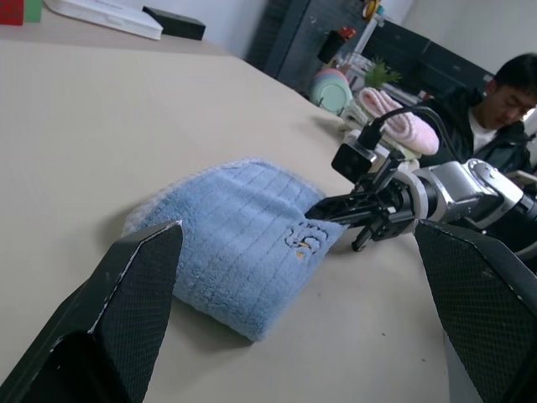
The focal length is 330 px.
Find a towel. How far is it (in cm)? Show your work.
Location: (252, 251)
Edge pixels: (167, 187), (305, 285)
Apparent span = sqrt((305 - 167)**2 + (285 - 187)**2) = 169 px
Physical span ~ 12.4 cm
Depth = focal length * physical span / apparent span = 330 * 12.4 / 169 = 24.2 cm
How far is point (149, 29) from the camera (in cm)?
65.5
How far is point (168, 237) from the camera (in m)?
0.092
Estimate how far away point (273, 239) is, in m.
0.245
